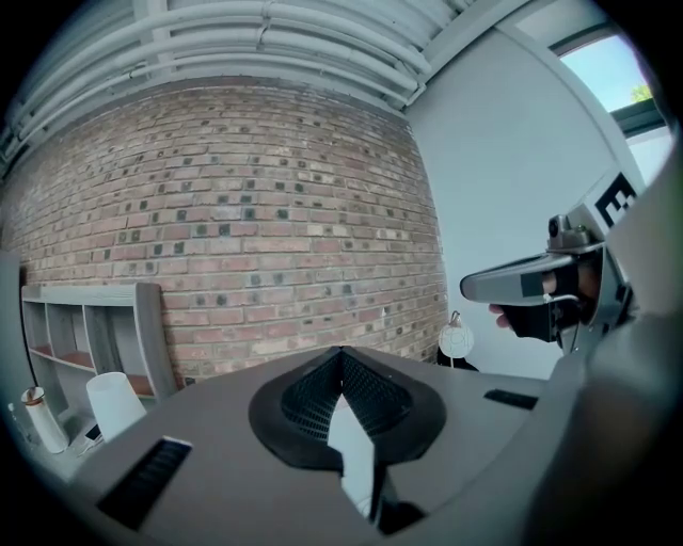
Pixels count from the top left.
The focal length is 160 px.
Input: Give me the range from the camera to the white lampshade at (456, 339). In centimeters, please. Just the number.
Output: 44.9
